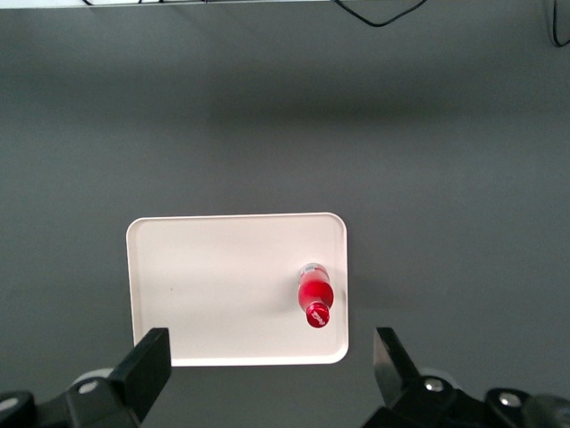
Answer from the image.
What's the range from the camera to the coke bottle at pixel <316, 294>?
46.2 cm from the camera.

i need the depth for the tray at pixel <214, 286>
The tray at pixel <214, 286> sits about 62.0 cm away.

Point <177, 216> closer than 40 cm to the lens?
no

